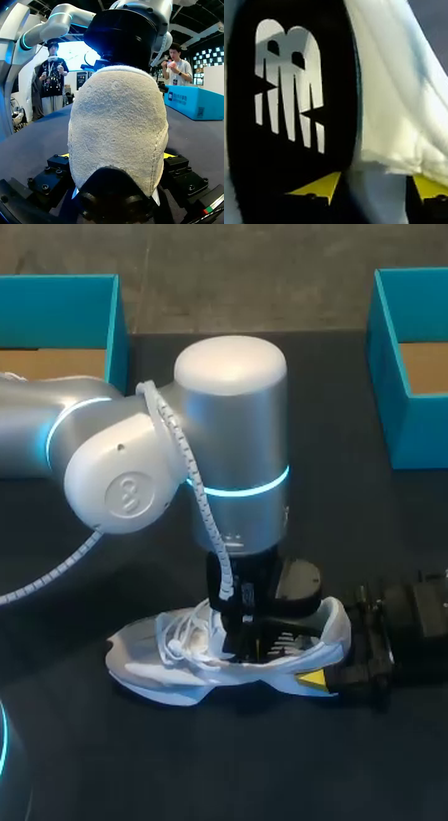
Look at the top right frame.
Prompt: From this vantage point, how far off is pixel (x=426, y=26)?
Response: Estimated at 14.7 centimeters.

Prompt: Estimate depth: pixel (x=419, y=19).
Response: Approximately 14.6 centimeters.

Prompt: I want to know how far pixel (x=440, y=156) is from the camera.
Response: Depth: 8.5 centimeters.

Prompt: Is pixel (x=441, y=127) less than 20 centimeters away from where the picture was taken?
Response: yes

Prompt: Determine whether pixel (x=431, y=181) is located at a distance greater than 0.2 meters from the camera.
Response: no

